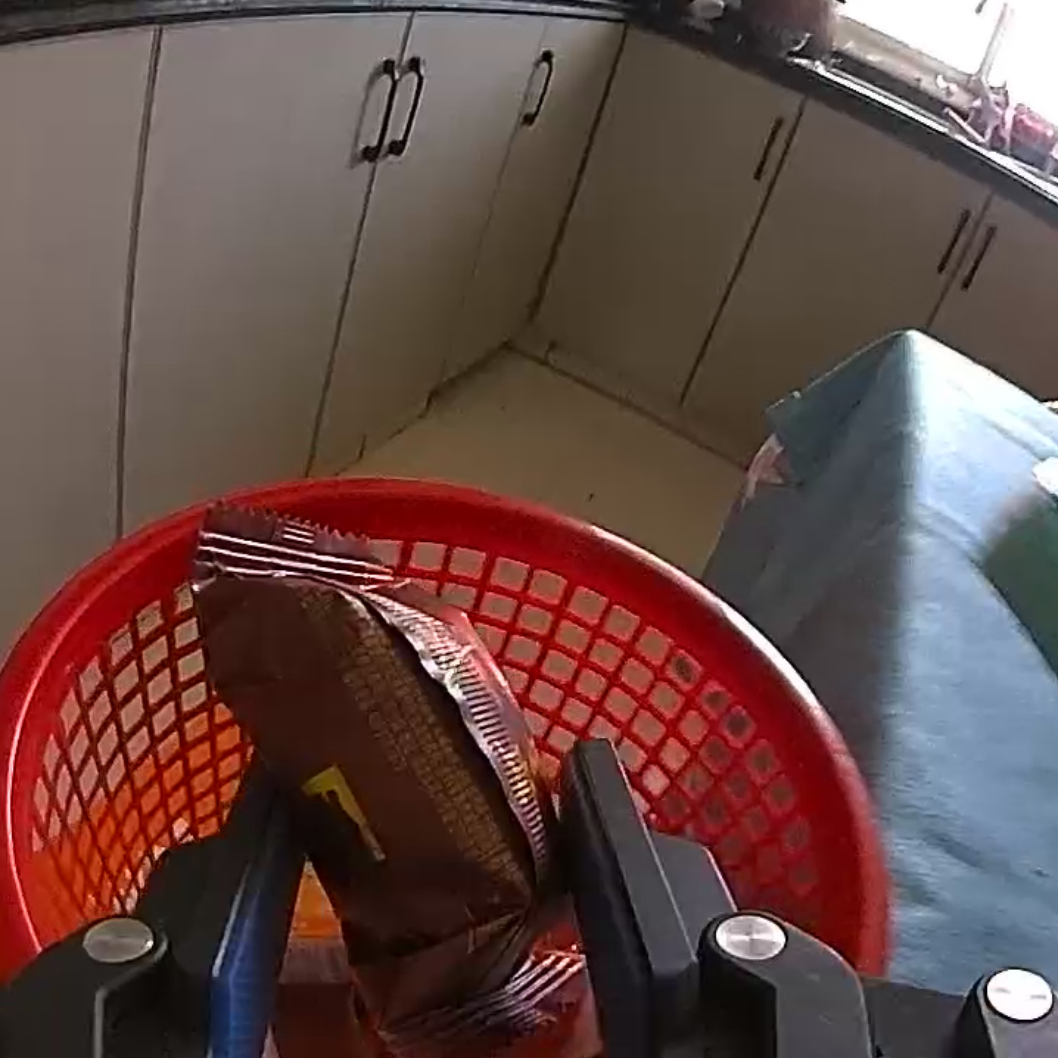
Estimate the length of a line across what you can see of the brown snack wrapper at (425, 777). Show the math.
Actual size ~ 2.8 cm
Edges: (303, 829), (528, 734)
Size in pixels = sqrt((528 - 303)**2 + (829 - 734)**2) = 244 px
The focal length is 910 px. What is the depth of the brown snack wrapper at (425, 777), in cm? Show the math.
Depth = focal length * actual size / size in pixels = 910 * 2.8 / 244 = 10.4 cm
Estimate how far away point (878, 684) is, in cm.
25.6
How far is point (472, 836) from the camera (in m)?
0.095
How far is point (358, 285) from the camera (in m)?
1.153
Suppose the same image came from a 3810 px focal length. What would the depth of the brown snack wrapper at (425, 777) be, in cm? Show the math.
Depth = focal length * actual size / size in pixels = 3810 * 2.8 / 244 = 43.7 cm
